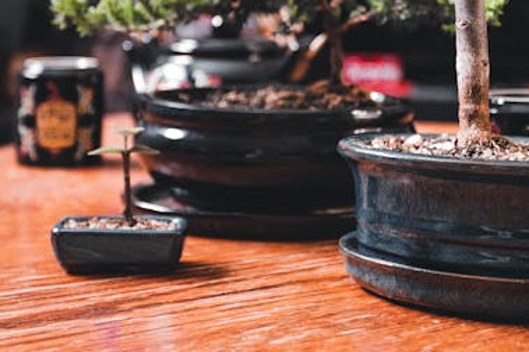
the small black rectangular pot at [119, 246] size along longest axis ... 7.3 centimeters
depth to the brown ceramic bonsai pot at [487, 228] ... 84.1 centimeters
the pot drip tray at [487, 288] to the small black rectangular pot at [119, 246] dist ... 21.7 centimeters
